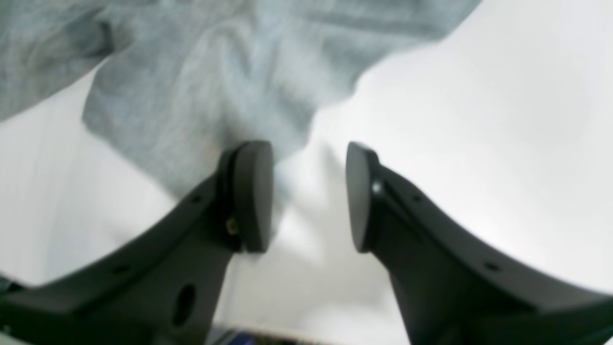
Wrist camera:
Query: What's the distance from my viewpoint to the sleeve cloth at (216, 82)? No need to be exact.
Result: Around 174 mm
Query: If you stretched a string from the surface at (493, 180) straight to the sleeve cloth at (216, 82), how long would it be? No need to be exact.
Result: Around 172 mm
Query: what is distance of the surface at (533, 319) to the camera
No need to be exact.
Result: Around 40 mm
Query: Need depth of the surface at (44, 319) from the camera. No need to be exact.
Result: Around 40 mm
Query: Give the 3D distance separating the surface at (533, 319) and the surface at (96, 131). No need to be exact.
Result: Around 253 mm
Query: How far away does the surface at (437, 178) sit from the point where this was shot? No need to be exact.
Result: Around 139 mm
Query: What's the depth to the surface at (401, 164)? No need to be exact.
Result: Around 144 mm
